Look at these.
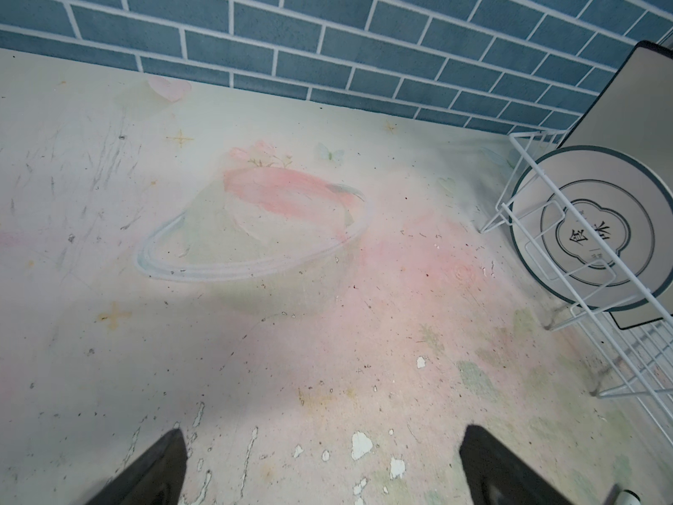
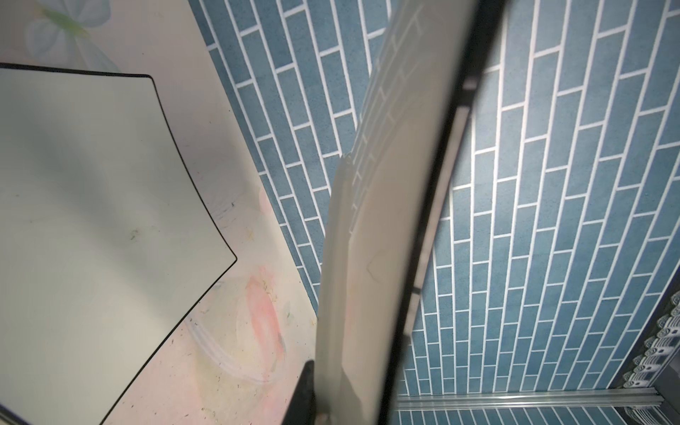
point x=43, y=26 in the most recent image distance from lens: 19.2 centimeters
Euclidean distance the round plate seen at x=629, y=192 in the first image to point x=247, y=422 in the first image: 40.4 centimeters
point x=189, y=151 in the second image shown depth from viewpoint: 31.8 centimeters
